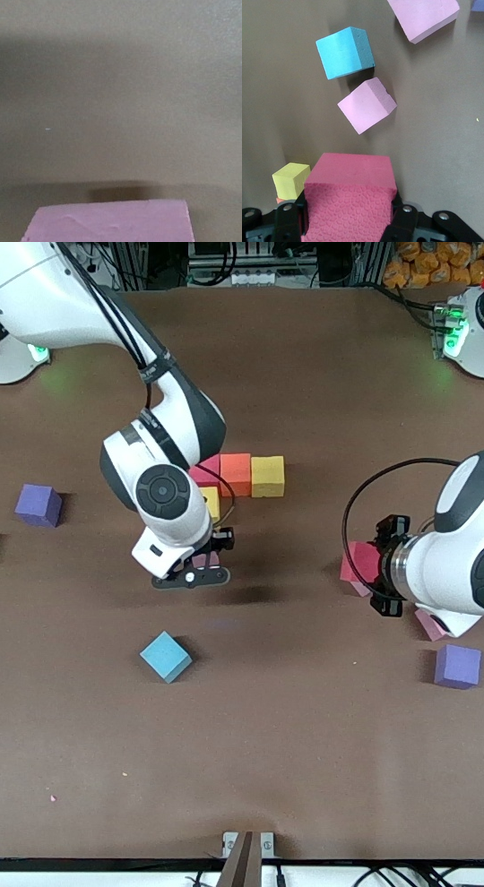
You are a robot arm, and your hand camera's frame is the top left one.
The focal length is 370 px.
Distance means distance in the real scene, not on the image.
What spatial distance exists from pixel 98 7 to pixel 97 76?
1.23 inches

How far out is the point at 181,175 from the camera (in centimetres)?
18.1

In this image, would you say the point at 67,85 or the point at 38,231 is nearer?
the point at 38,231

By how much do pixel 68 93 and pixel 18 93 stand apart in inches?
0.97

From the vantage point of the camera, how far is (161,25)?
16.4 cm

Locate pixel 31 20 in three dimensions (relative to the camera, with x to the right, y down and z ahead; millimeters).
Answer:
(-40, -46, 169)

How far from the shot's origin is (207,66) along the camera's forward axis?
0.167 metres

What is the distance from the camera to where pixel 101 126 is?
17.7cm

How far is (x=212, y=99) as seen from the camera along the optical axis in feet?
0.560

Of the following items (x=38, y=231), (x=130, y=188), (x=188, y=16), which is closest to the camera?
(x=38, y=231)

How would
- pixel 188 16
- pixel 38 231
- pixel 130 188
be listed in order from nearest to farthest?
pixel 38 231 → pixel 188 16 → pixel 130 188

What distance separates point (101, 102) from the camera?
0.174m

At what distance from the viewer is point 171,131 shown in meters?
0.176

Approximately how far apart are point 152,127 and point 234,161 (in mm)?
44

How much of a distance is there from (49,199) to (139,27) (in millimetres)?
97

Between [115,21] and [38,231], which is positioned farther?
[115,21]

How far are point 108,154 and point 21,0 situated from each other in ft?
0.268

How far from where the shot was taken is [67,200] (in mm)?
188

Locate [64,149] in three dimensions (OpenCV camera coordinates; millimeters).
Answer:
(-28, 14, 182)

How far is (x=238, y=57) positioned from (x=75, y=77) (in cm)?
7.6

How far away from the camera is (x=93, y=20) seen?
166mm

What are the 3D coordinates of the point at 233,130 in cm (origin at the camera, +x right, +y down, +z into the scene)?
(5.4, 0.4, 17.3)
